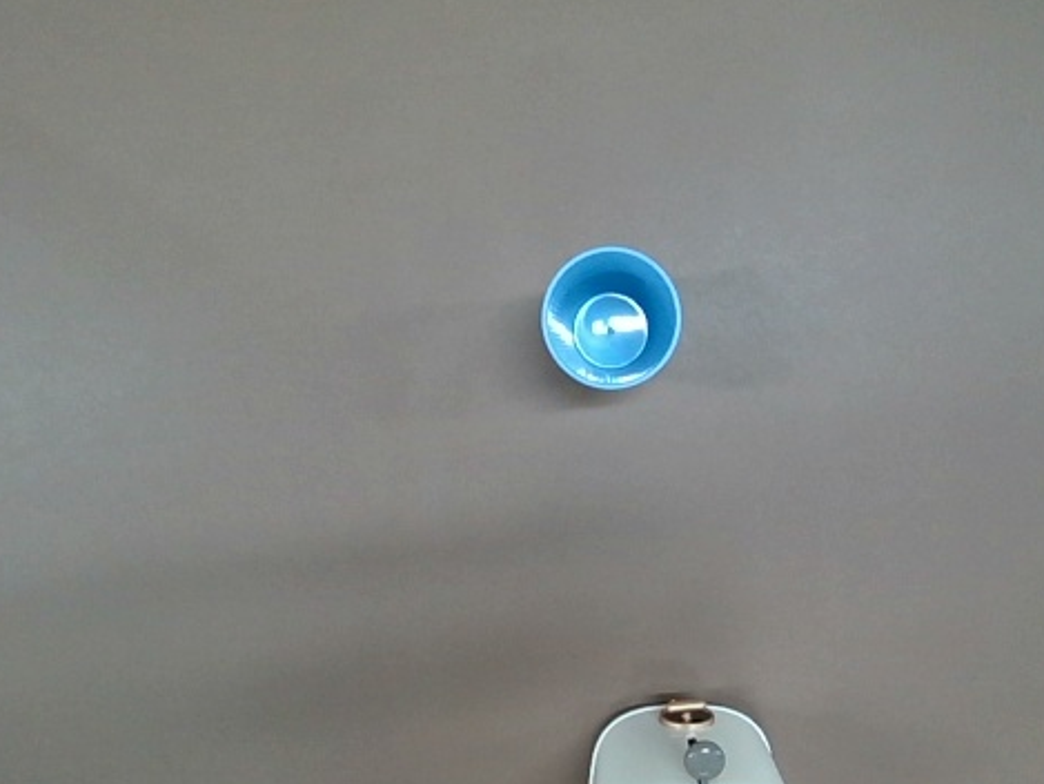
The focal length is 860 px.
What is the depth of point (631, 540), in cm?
63.6
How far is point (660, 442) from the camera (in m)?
0.62
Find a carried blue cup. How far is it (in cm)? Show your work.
Pixel: (613, 312)
Endpoints: (542, 318), (680, 318)
Apparent size = 680 - 542 = 138 px
True size ≈ 8.9 cm
Distance from the camera = focal length · true size / apparent size = 860 · 8.9 / 138 = 55.5 cm
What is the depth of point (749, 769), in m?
0.55
